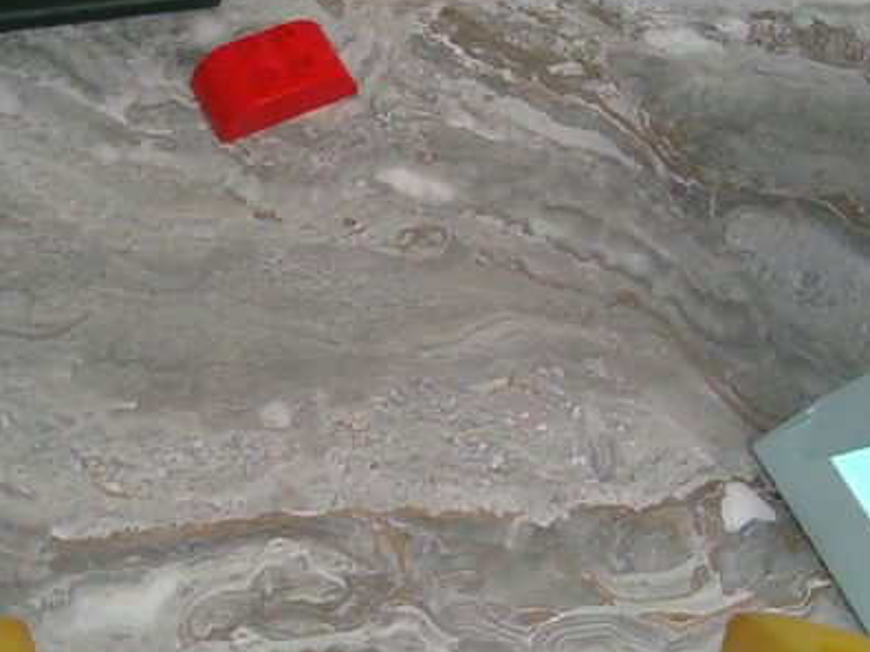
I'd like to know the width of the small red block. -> 1.4 inches, roughly.
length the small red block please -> around 2.3 inches
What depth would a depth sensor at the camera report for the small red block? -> It's roughly 13.7 inches from the lens.
